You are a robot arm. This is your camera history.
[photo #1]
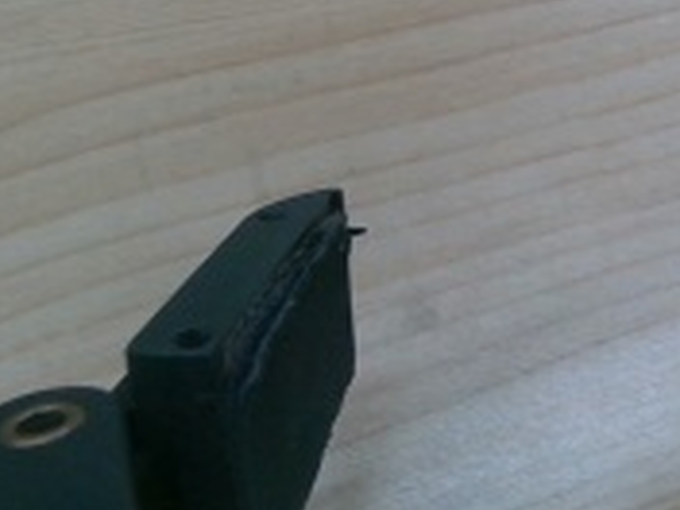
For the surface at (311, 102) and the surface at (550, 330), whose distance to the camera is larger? The surface at (311, 102)
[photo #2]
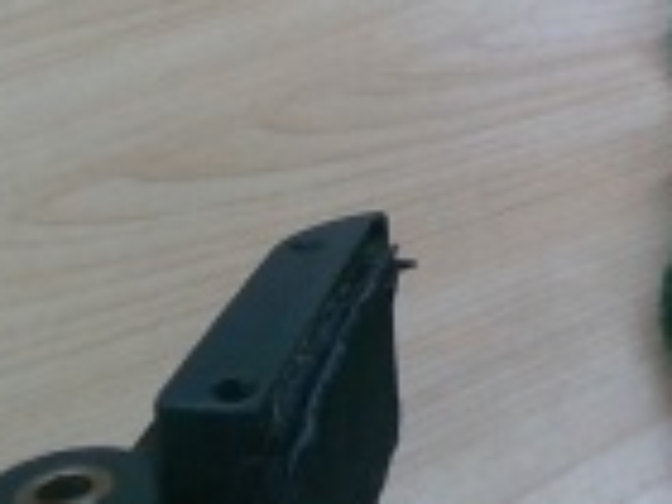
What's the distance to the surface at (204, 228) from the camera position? About 22.6 centimeters
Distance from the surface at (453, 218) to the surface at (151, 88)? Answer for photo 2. About 7.7 centimeters
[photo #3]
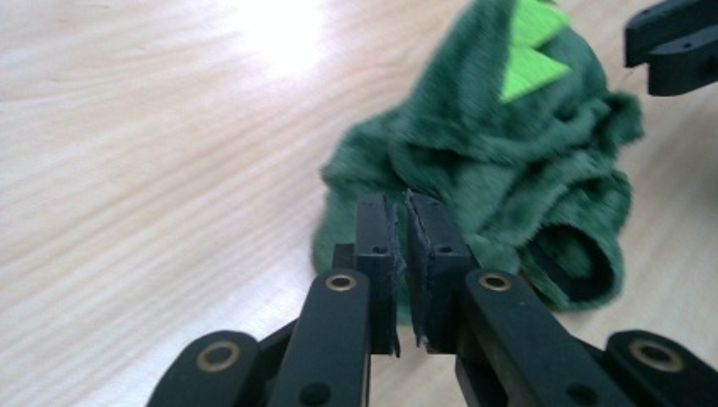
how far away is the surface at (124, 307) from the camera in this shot About 16.3 centimeters
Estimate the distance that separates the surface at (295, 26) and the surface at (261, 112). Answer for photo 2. About 2.8 centimeters
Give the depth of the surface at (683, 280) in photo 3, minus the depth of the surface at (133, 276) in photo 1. 5.2 centimeters
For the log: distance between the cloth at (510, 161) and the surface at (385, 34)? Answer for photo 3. About 17.2 centimeters
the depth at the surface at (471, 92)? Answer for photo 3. About 14.4 centimeters
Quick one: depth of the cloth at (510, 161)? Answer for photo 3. About 15.3 centimeters
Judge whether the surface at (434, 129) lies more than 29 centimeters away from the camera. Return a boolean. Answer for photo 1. False
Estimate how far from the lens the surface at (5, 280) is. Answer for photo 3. About 16.3 centimeters
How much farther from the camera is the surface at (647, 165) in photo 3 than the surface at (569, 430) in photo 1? 11.1 centimeters
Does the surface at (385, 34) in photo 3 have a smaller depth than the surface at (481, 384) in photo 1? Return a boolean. False
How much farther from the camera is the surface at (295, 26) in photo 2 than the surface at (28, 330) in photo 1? 11.0 centimeters
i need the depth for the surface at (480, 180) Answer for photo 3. About 15.0 centimeters
